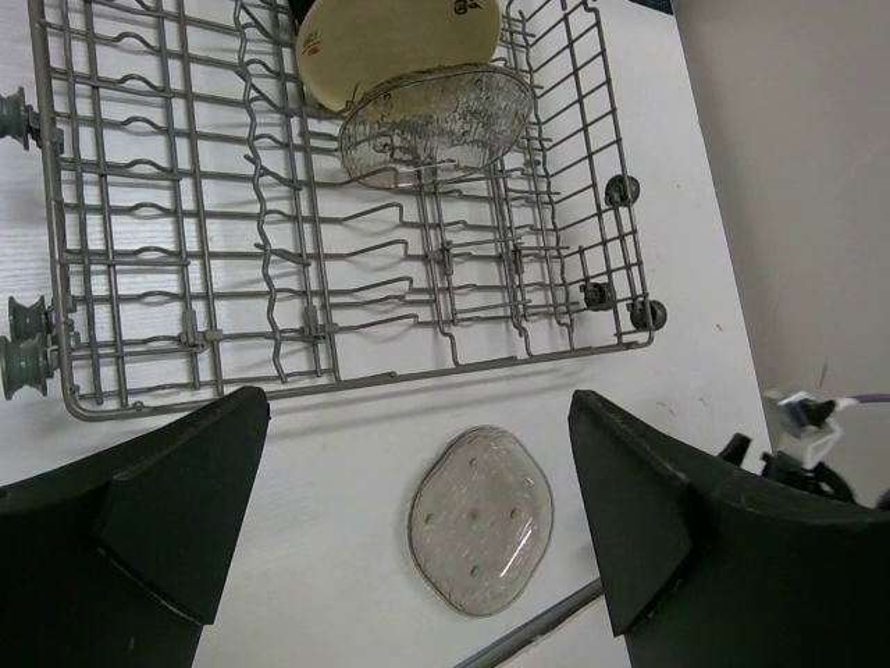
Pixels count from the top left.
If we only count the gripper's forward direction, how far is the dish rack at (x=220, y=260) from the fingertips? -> I'd say 0.201 meters.
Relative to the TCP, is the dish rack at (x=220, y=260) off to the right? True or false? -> False.
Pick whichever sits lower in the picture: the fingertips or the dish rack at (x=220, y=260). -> In the picture, the fingertips appear lower than the dish rack at (x=220, y=260).
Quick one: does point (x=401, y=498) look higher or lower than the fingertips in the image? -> Point (x=401, y=498) is lower in the image.
